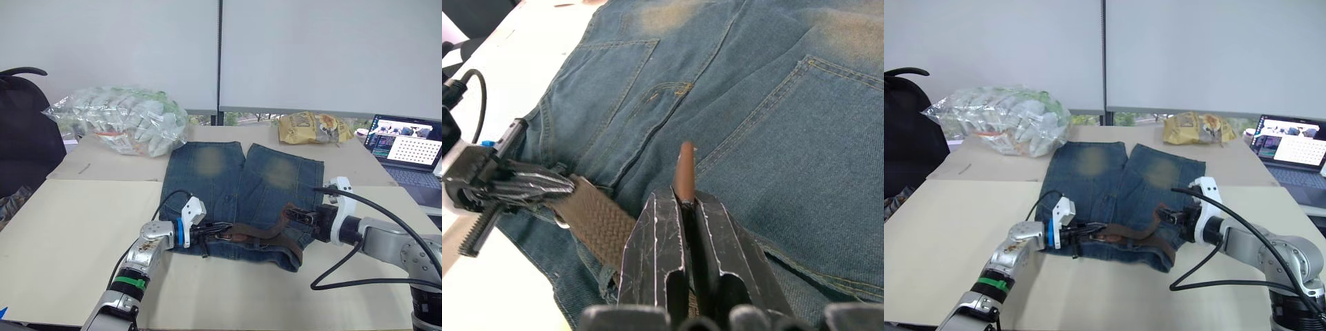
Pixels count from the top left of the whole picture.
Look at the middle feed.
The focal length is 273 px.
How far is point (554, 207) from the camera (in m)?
0.207
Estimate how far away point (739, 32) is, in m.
0.264
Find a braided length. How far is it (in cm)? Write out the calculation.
Location: (598, 221)
Opposite edges: (582, 241), (620, 208)
Size in the image = sqrt((620 - 582)^2 + (241 - 208)^2) = 50 px
Real size: about 3.3 cm
Distance = focal length * real size / size in the image = 273 * 3.3 / 50 = 18.0 cm
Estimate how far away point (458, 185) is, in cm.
20.5
